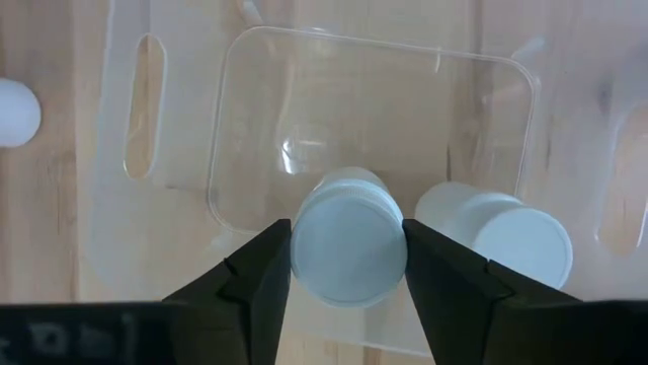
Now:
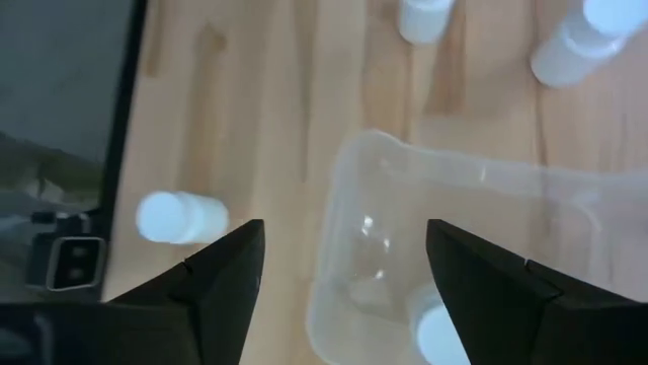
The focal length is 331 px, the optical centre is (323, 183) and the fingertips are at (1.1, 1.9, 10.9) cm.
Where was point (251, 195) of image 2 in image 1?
[72, 76]
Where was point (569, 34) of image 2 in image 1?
out of view
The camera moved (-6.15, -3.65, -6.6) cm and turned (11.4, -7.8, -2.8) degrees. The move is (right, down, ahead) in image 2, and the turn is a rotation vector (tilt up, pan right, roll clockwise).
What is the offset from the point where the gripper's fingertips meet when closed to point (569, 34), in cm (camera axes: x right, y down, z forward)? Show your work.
Same point in image 1: out of view, so can't triangulate
Depth: about 21.7 cm
Right of the camera: about 16.4 cm
Down from the camera: about -9.9 cm
From the fingertips = (right, down, depth) - fingertips = (16.4, -9.9, 21.7) - (1.1, 1.9, 10.9) = (15.3, -11.8, 10.8) cm
Would the fingertips close on that exact spot? no
